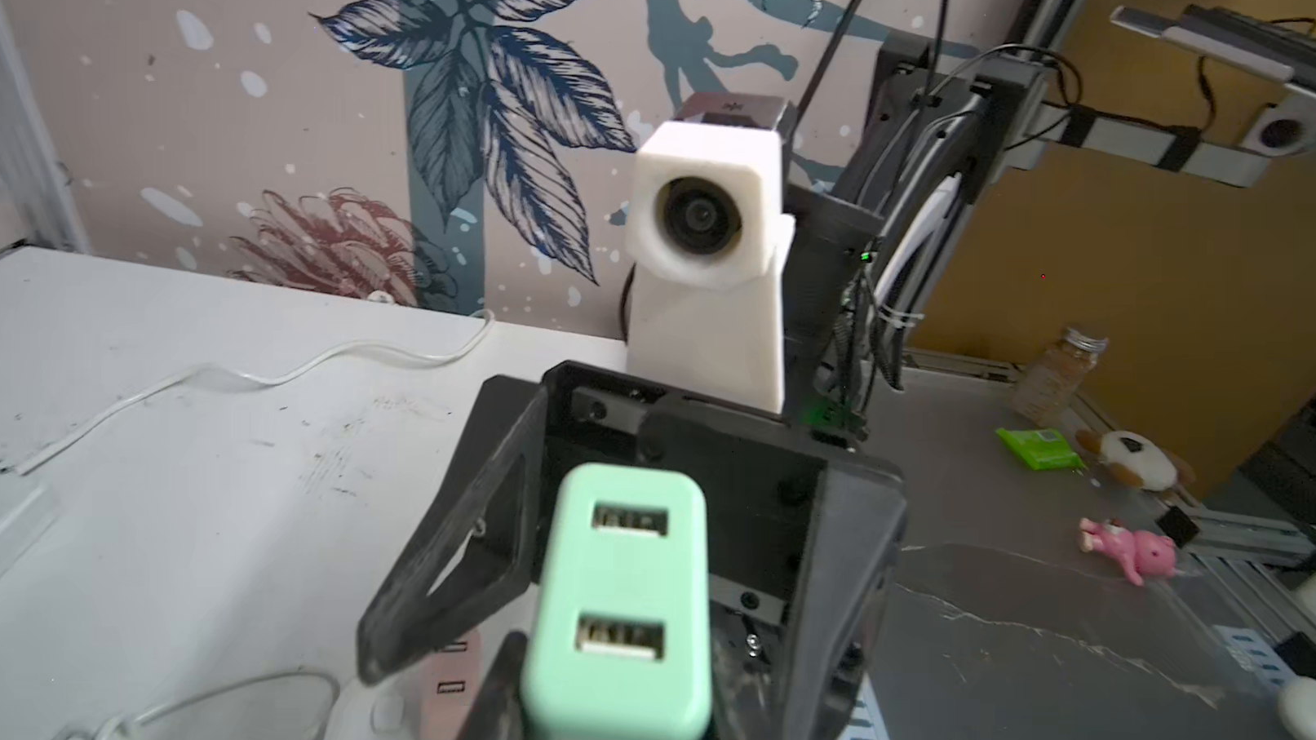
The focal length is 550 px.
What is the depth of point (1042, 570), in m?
0.48
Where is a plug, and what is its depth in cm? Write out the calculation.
Pixel: (619, 627)
Edge pixels: (534, 631), (710, 661)
Apparent span = √((710 - 534)² + (661 - 631)²) = 179 px
True span ≈ 2.4 cm
Distance = focal length · true span / apparent span = 550 · 2.4 / 179 = 7.4 cm
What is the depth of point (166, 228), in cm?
65.8
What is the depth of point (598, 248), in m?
0.66
